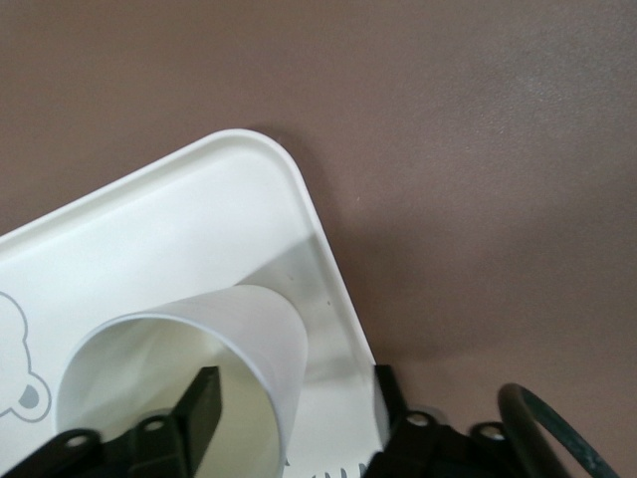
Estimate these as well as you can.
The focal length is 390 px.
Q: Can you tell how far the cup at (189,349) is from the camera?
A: About 0.185 m
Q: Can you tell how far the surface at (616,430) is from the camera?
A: About 0.173 m
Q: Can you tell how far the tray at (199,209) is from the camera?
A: About 0.195 m
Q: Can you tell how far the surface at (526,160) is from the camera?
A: About 0.167 m
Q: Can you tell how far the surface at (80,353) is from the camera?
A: About 0.127 m
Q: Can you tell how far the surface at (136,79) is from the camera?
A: About 0.195 m
